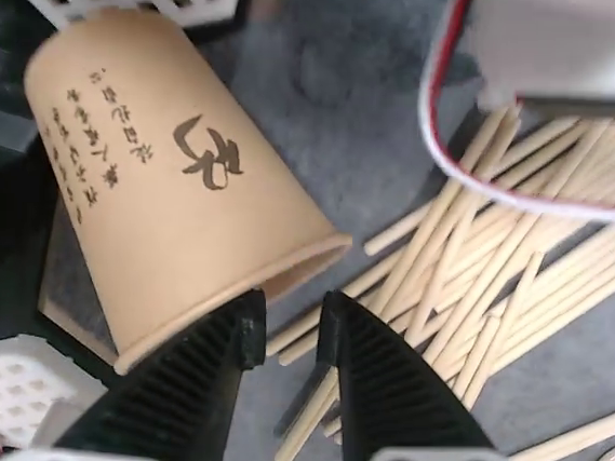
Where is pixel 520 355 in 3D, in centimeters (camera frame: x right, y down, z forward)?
(10.5, 6.2, 24.2)

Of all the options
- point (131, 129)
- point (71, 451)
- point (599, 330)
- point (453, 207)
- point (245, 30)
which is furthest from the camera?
point (599, 330)

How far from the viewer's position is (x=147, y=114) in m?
0.130

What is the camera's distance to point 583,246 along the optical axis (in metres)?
0.224

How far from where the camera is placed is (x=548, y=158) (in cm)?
20.8

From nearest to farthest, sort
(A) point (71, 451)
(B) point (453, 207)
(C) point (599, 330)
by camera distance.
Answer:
1. (A) point (71, 451)
2. (B) point (453, 207)
3. (C) point (599, 330)

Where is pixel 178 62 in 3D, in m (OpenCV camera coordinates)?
(-0.038, -0.050, 0.144)

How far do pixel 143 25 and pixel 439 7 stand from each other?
0.108m

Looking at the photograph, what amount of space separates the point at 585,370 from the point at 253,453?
0.172 metres

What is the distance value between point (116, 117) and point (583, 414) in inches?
10.54

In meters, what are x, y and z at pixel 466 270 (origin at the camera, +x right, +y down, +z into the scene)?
(0.071, 0.018, 0.219)

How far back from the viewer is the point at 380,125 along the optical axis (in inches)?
7.73

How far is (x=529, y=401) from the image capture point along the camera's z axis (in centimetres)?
25.2

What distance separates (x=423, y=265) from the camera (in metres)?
0.210

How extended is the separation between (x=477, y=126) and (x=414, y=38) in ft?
0.147

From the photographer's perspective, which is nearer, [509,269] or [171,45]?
[171,45]

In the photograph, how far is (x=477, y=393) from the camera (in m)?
0.239

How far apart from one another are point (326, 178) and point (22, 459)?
0.149 m

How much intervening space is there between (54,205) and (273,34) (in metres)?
0.108

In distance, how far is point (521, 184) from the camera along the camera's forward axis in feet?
0.697

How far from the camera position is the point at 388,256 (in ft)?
0.703

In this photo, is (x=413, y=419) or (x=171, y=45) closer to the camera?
(x=413, y=419)

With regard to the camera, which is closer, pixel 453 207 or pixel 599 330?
pixel 453 207
